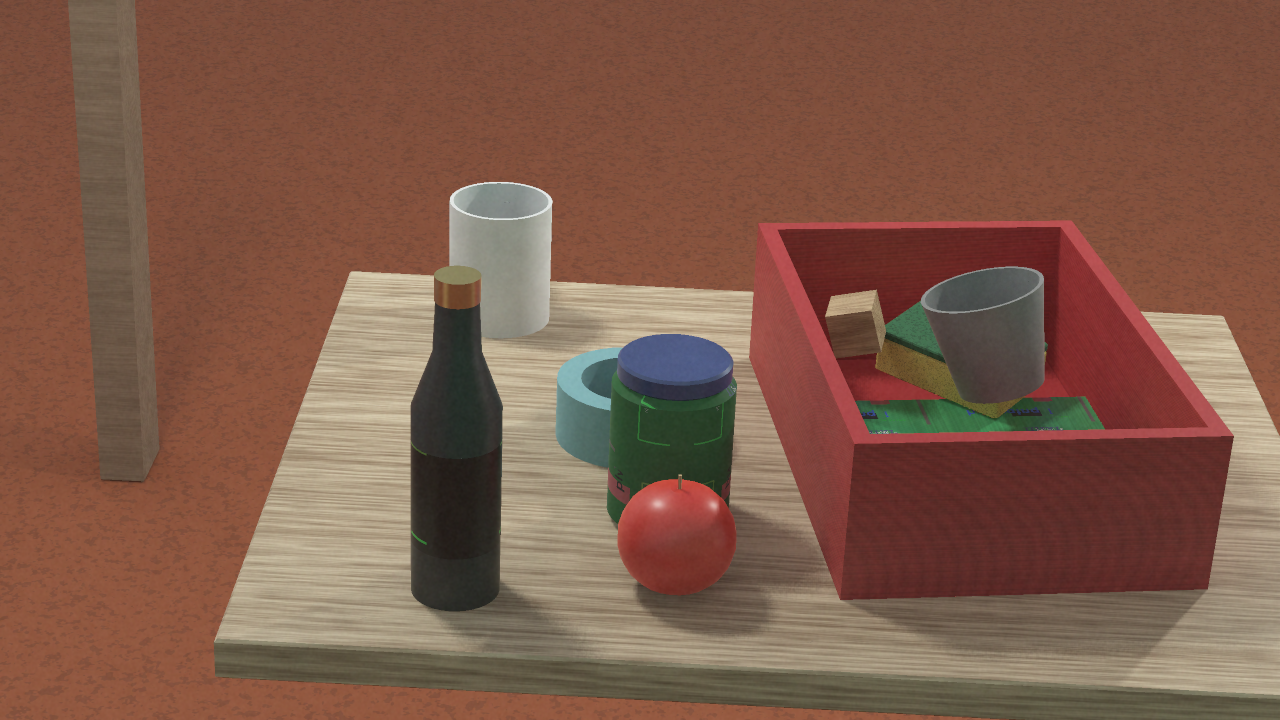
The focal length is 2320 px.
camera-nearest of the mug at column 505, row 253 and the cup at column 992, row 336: cup
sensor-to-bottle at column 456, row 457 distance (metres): 1.49
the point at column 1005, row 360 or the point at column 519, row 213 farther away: point at column 519, row 213
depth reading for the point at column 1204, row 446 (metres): 1.56
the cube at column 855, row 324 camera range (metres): 1.73
